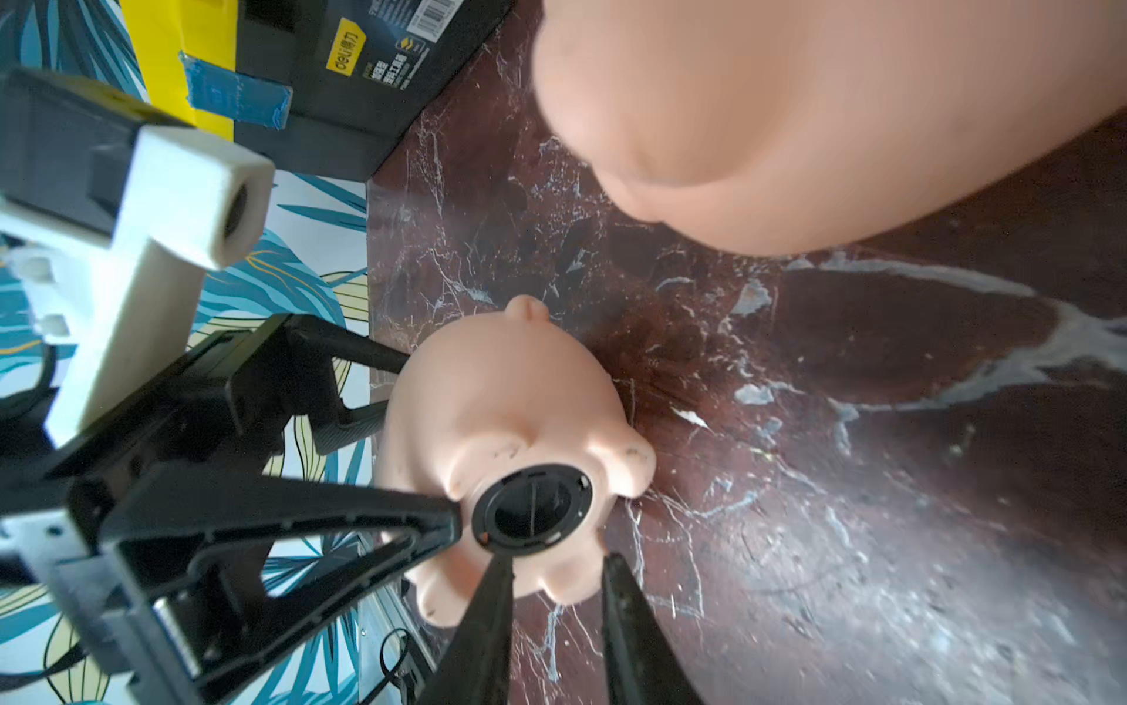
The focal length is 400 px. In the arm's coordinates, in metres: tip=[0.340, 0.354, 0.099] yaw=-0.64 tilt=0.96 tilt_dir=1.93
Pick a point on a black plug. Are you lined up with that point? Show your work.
Black plug: at (530, 509)
Spot straight below the gripper: (731, 492)
Offset right in the image ≈ -0.038 m
Offset up in the image ≈ -0.002 m
Image right, in the arm's axes = (cos(yaw), sin(yaw)) = (cos(-0.64), sin(-0.64)) = (0.802, -0.597)
Image up, in the arm's axes = (-sin(yaw), cos(yaw)) = (0.597, 0.802)
Move = offset right · image right + offset up · image up = -0.038 · (0.802, -0.597) + (-0.002) · (0.597, 0.802) = (-0.032, 0.021) m
New position = tip + move = (0.340, 0.354) + (-0.032, 0.021) = (0.308, 0.375) m
Length of the move = √((-0.032)² + 0.021²) = 0.038 m
Lined up (within 0.02 m)? 0.038 ≥ 0.02, so no
